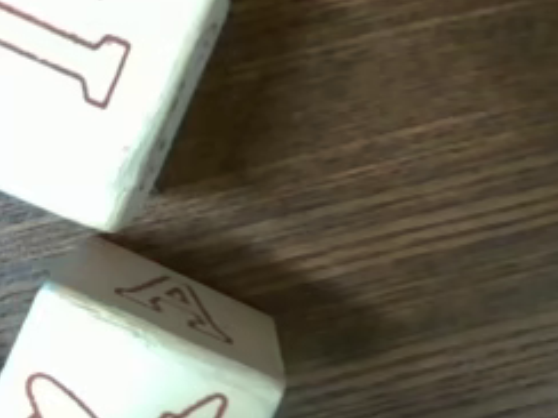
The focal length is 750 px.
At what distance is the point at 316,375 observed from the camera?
11.6 cm

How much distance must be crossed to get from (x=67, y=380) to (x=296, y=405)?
43 mm

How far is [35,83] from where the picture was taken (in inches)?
3.08

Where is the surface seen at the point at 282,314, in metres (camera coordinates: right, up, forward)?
(0.001, -0.016, 0.115)

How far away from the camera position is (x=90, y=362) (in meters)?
0.086

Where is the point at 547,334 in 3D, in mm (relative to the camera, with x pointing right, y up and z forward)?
(43, -20, 117)

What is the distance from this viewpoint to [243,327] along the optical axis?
102mm

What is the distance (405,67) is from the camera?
11.0 cm

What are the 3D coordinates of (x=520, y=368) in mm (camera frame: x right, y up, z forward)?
(39, -26, 118)

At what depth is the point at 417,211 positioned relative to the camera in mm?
113

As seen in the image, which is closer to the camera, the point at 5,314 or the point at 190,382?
the point at 190,382

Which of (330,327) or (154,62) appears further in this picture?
(330,327)

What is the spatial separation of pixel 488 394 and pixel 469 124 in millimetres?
44

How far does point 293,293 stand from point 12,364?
4.4cm

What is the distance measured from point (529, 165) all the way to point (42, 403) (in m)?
0.077

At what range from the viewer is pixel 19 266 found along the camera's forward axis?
111mm

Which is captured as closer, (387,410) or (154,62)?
(154,62)

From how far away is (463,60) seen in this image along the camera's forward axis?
0.110m

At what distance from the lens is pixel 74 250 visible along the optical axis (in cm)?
11.2

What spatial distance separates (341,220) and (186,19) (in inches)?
1.78
